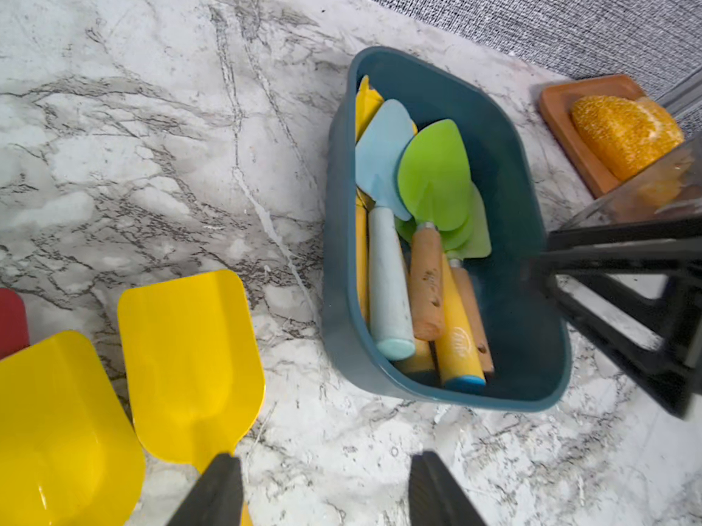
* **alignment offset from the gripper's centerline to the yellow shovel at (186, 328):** 6.9 cm to the left and 4.7 cm down
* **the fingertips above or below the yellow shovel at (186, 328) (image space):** below
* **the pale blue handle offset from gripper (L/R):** 4.1 cm to the right
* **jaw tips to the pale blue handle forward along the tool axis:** 11.5 cm
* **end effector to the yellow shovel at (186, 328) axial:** 10.9 cm
